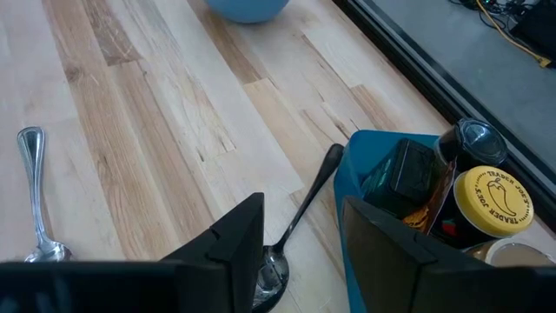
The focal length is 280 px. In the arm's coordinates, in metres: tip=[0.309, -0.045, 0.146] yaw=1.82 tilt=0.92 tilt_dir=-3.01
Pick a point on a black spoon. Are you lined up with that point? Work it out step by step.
Black spoon: pixel (273, 277)
Where the gripper would land if it went straight down: (265, 271)
Gap right in the image ≈ 0.007 m
Gap up in the image ≈ -0.005 m
Image right, in the arm's axes = (cos(yaw), sin(yaw)) = (cos(1.82), sin(1.82)) = (-0.247, 0.969)
Image up, in the arm's axes = (-sin(yaw), cos(yaw)) = (-0.969, -0.247)
Move = gap right · image right + gap up · image up = 0.007 · (-0.247, 0.969) + (-0.005) · (-0.969, -0.247) = (0.003, 0.008) m
Target = tip + move = (0.309, -0.045) + (0.003, 0.008) = (0.312, -0.037) m
Length of the move = √(0.003² + 0.008²) = 0.009 m
Lined up (within 0.02 m)? 0.009 < 0.02, so yes
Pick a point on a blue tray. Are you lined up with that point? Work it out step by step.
Blue tray: pixel (371, 143)
Where the gripper would land if it went straight down: (265, 271)
Gap right in the image ≈ 0.094 m
Gap up in the image ≈ 0.109 m
Image right, in the arm's axes = (cos(yaw), sin(yaw)) = (cos(1.82), sin(1.82)) = (-0.247, 0.969)
Image up, in the arm's axes = (-sin(yaw), cos(yaw)) = (-0.969, -0.247)
Move = gap right · image right + gap up · image up = 0.094 · (-0.247, 0.969) + 0.109 · (-0.969, -0.247) = (-0.129, 0.064) m
Target = tip + move = (0.309, -0.045) + (-0.129, 0.064) = (0.180, 0.019) m
Length of the move = √((-0.129)² + 0.064²) = 0.144 m
Lined up (within 0.02 m)? 0.144 ≥ 0.02, so no
